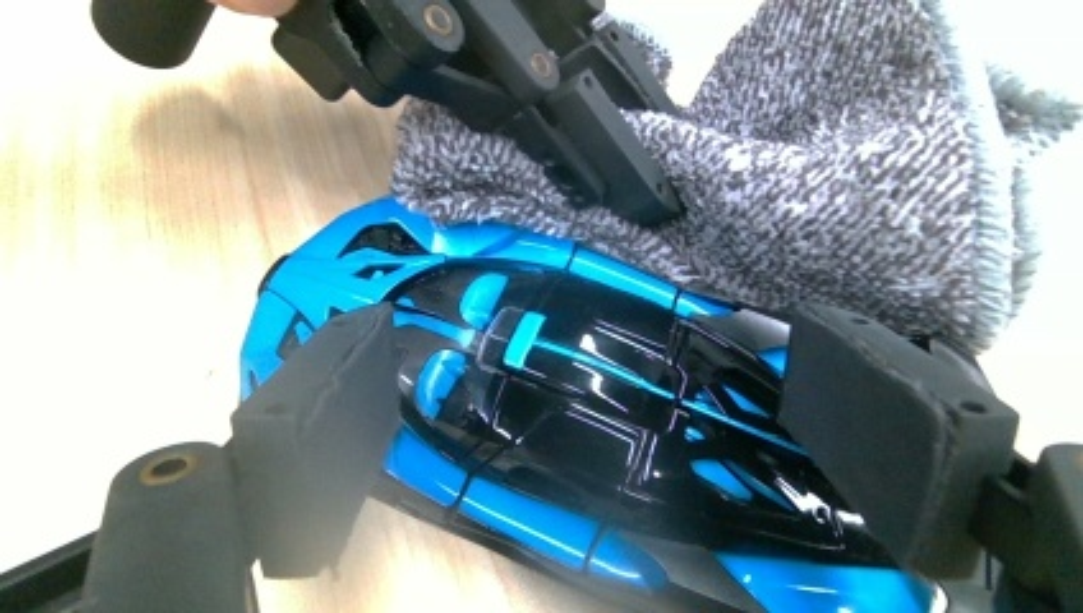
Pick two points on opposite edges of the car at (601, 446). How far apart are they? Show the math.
Actual size ≈ 5.4 cm
Endpoints: (555, 571), (663, 279)
Apparent size = √((663 − 555)² + (571 − 279)²) = 311 px
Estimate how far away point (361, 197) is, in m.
0.158
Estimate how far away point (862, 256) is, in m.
0.105
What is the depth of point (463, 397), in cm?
9.1
